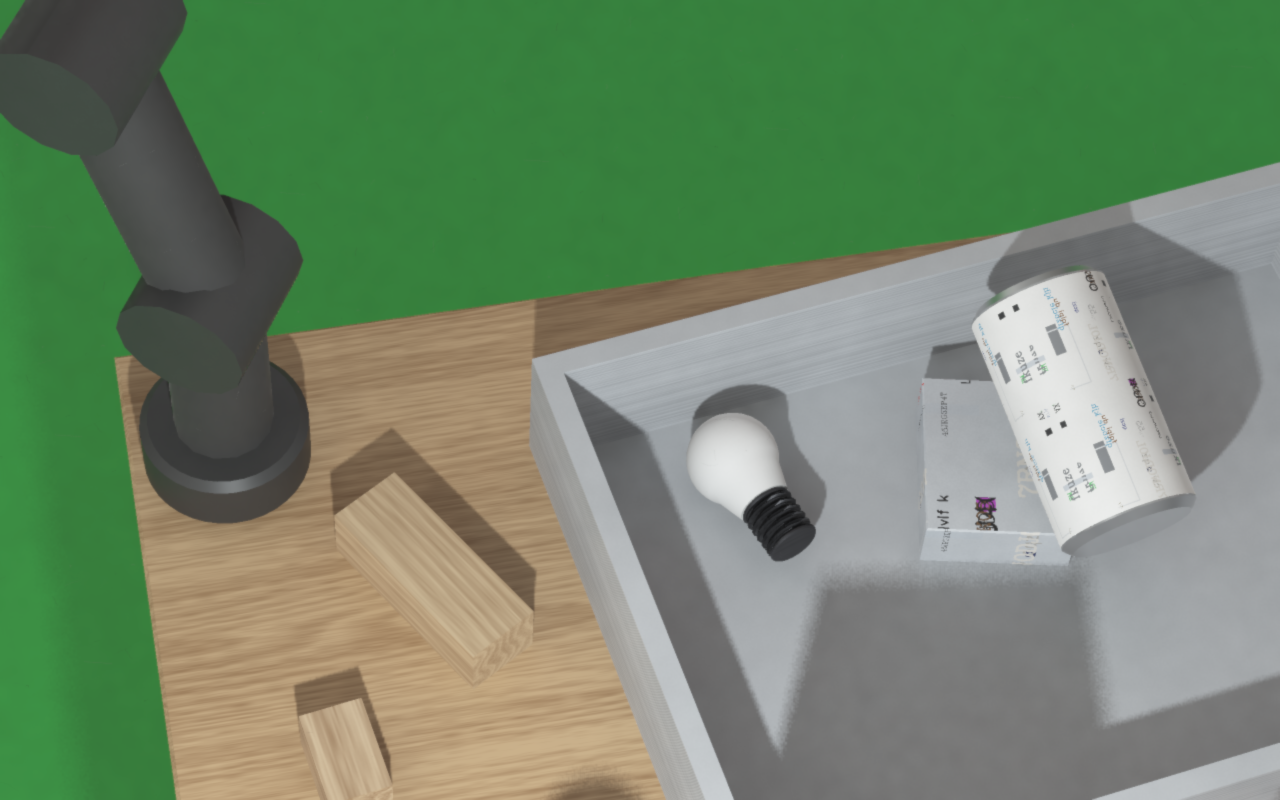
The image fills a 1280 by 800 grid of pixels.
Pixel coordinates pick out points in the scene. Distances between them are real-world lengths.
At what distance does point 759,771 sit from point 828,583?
105 mm

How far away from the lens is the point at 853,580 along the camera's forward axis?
62.82 inches

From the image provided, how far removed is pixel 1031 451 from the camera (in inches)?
61.16

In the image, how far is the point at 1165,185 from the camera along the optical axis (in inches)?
110.11

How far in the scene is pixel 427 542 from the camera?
1.564 metres

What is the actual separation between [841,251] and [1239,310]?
3.499 feet

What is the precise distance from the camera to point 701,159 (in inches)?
109.86

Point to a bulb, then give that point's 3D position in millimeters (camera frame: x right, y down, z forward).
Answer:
(748, 481), at (50, 38, 1581)

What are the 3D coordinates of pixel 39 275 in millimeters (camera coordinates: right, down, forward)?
(-477, -99, 2698)

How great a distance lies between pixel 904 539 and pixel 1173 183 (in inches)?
49.37

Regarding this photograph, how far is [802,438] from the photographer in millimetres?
1638

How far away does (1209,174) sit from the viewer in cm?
280.5

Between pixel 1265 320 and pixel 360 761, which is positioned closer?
pixel 360 761

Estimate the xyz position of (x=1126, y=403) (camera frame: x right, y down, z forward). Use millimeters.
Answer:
(220, 2, 1539)

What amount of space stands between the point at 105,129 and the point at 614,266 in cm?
137.1

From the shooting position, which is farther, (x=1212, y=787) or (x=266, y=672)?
(x=266, y=672)

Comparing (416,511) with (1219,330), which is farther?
(1219,330)

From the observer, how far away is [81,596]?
2.541m

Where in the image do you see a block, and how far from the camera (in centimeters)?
[434, 580], 155.3 centimeters
